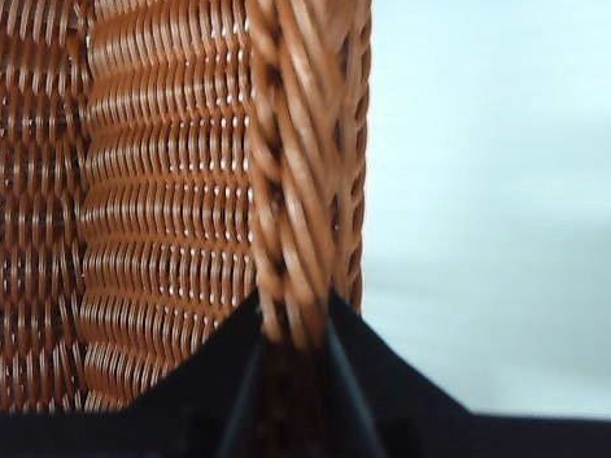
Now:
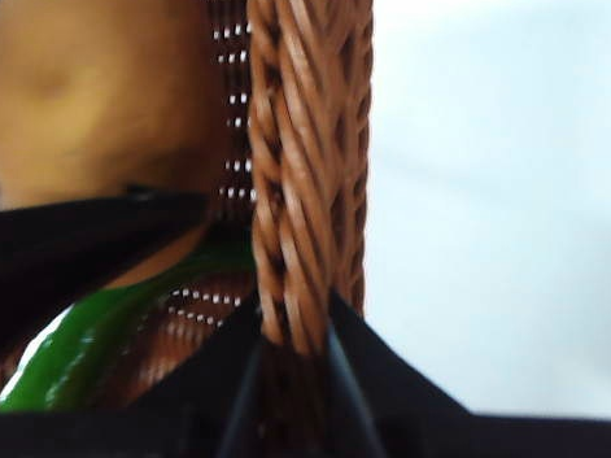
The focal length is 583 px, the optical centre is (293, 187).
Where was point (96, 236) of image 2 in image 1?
moved
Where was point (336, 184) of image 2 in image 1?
moved
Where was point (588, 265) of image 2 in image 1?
hidden
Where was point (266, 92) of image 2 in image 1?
moved
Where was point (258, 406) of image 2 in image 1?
on the gripper
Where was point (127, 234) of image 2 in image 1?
moved
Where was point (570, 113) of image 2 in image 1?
hidden
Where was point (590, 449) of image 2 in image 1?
on the gripper
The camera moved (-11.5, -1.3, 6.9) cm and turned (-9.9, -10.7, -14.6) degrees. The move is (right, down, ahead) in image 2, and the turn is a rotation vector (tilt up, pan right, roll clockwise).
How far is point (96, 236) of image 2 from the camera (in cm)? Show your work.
Same point in image 1: it moved, so can't triangulate
Estimated depth ≈ 12.1 cm
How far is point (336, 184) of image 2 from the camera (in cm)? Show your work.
Same point in image 1: it moved, so can't triangulate
Estimated depth ≈ 11.6 cm
